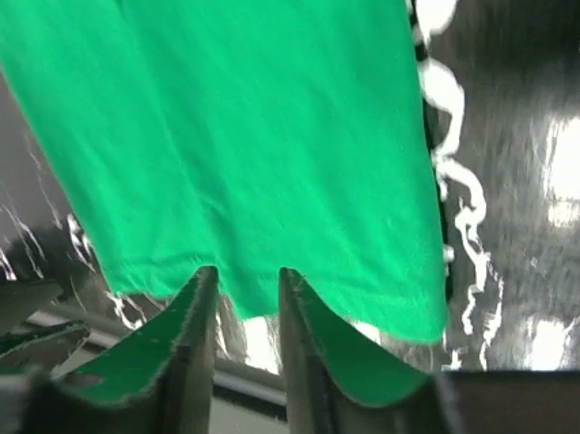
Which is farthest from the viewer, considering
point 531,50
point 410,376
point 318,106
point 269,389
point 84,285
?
point 84,285

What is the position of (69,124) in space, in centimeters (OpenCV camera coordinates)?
(-11.8, -5.0, 27.6)

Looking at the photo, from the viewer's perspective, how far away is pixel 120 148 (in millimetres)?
270

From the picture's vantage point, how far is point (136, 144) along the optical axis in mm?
263

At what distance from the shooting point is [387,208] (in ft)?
0.70

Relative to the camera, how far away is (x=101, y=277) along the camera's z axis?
1.141 feet

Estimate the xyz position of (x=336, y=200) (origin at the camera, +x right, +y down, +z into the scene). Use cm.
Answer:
(1.9, -0.7, 22.6)

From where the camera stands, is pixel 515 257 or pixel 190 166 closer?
pixel 515 257

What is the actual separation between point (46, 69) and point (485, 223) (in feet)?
0.72

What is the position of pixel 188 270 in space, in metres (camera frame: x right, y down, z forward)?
(-0.056, 0.029, 0.290)

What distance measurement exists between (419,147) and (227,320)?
16.2cm

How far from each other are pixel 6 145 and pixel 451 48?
275 mm

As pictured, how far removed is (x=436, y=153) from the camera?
20.3cm

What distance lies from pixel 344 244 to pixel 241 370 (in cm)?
14.5

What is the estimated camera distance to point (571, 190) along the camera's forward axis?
7.42 inches

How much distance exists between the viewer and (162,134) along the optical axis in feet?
0.83

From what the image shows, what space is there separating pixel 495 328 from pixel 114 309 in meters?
0.24

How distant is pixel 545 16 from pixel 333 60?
0.07 meters

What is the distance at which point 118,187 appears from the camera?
0.29 meters

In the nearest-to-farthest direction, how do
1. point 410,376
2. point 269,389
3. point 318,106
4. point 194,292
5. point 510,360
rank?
point 410,376
point 194,292
point 318,106
point 510,360
point 269,389

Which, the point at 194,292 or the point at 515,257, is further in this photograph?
the point at 515,257

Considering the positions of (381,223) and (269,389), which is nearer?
(381,223)

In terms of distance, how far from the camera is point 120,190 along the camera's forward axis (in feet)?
0.94
